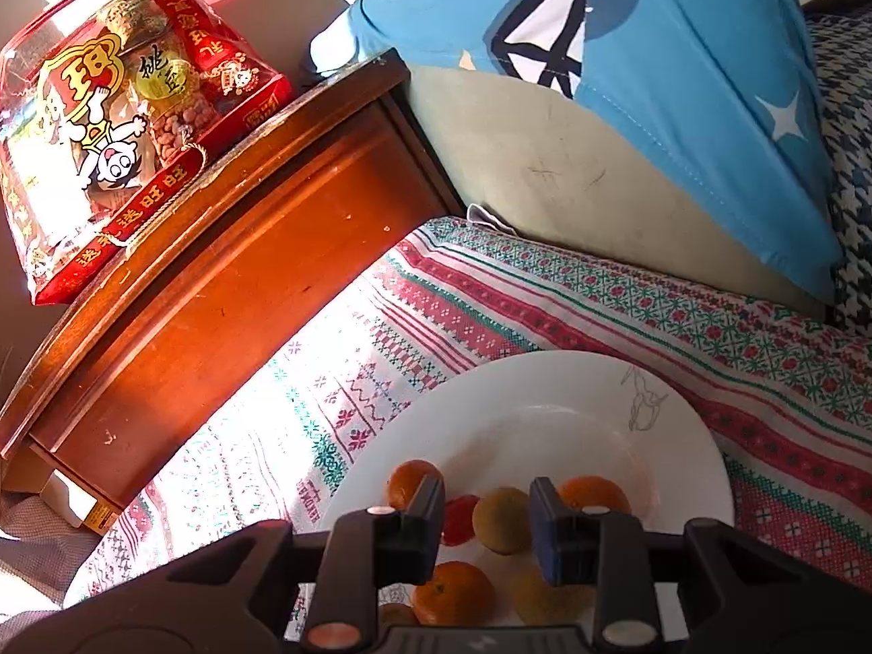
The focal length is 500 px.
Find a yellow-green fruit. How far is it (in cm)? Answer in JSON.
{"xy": [501, 520], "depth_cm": 19.6}
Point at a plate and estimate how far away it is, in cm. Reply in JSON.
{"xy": [623, 416], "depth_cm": 21.7}
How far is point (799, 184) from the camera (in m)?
0.169
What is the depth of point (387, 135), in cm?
38.2
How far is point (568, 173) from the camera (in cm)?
28.2
